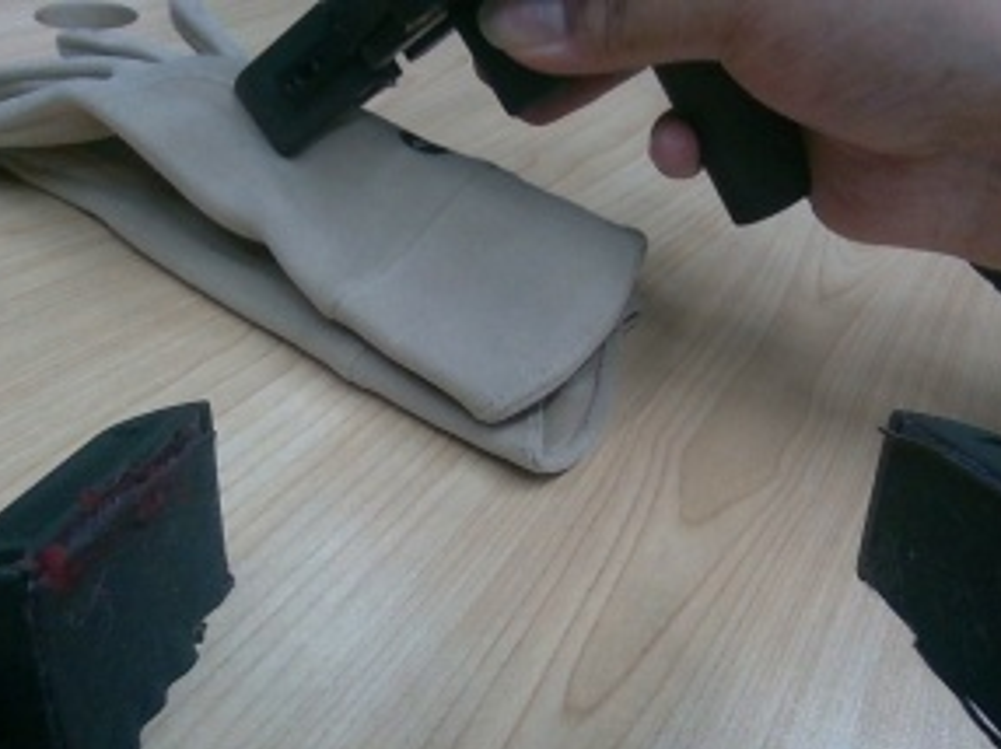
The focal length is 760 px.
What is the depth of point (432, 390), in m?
0.195
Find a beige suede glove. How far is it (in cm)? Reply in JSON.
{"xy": [470, 274], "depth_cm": 19.9}
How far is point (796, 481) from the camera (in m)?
0.193
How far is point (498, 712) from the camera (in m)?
0.139
